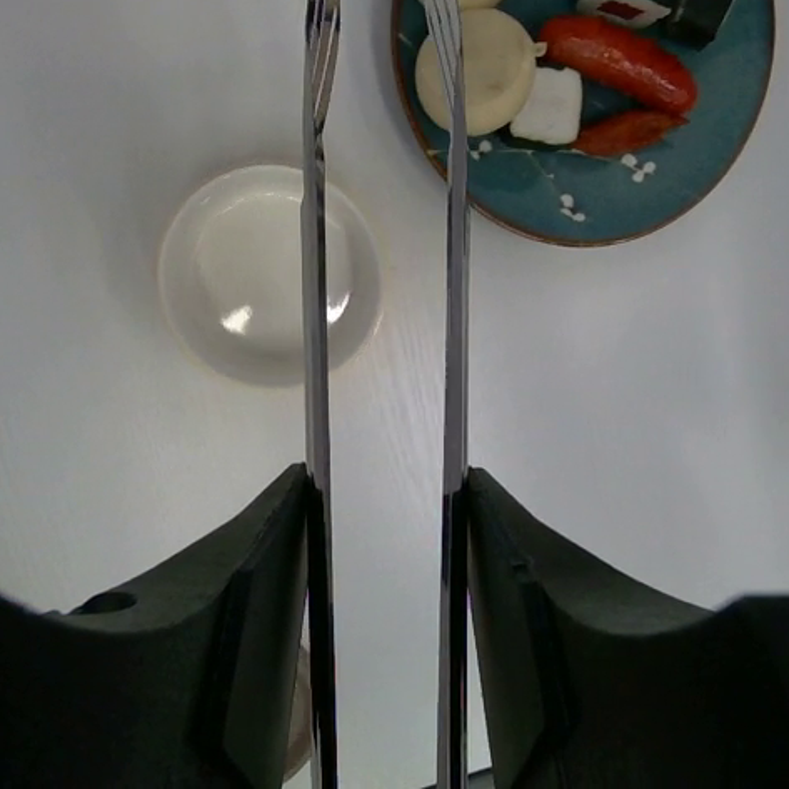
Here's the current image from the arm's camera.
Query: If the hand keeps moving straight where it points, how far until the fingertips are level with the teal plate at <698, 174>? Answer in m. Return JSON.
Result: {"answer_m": 0.255}
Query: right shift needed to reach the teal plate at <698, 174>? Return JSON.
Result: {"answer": true}
